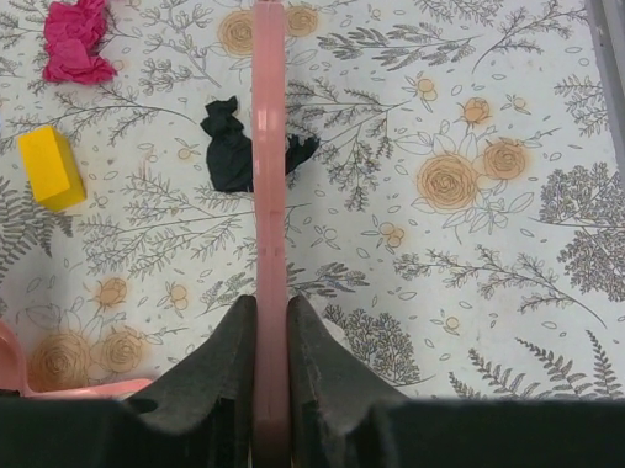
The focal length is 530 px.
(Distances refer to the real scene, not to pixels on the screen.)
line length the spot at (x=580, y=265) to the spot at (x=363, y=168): 5.9 inches.
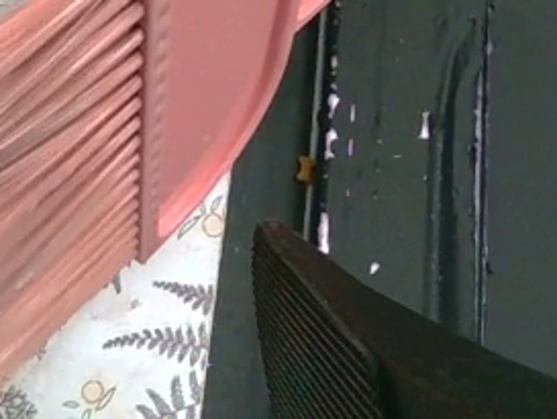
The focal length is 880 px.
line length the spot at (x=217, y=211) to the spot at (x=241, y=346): 1.9 inches.
